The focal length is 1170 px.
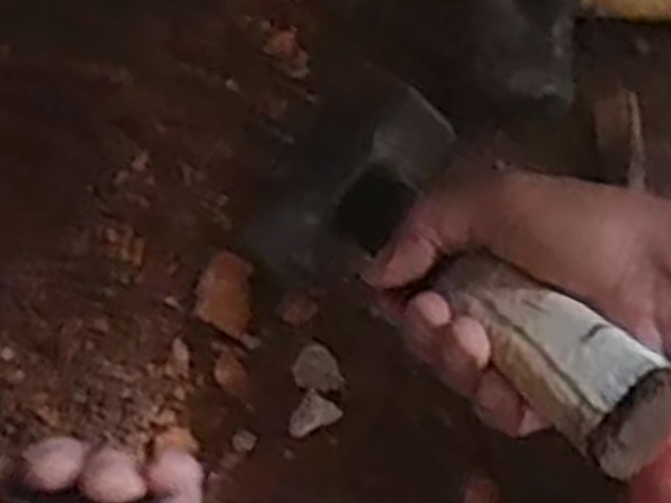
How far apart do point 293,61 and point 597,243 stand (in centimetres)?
20.7

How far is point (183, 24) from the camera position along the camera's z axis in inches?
22.00

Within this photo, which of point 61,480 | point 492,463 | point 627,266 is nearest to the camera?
point 61,480

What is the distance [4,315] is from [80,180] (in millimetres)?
70

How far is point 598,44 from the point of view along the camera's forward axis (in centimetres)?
55.9

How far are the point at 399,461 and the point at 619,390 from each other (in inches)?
6.32

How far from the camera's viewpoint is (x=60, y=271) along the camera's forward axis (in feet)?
1.729

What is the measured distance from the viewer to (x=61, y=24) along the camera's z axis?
0.554 meters

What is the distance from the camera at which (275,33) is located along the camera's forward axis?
1.842 feet

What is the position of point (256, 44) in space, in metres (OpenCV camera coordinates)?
(-0.038, -0.100, 0.560)

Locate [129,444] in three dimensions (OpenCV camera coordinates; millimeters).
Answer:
(-92, 86, 522)

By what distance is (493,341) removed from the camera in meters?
0.421

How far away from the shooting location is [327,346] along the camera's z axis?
53.1 centimetres

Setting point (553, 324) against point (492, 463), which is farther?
point (492, 463)

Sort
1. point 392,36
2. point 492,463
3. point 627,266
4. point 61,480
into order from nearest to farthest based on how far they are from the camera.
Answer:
1. point 61,480
2. point 627,266
3. point 492,463
4. point 392,36

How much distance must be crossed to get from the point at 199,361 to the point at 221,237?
57 millimetres

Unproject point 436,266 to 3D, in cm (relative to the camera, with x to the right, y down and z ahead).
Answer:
(3.8, 0.6, 44.6)

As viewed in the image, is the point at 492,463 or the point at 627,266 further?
the point at 492,463

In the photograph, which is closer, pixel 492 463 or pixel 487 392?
pixel 487 392

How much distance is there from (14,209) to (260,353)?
13.1 centimetres

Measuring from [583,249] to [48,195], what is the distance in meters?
0.251

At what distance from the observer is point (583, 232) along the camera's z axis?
1.353 feet

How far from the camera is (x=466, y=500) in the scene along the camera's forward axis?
51.6 centimetres
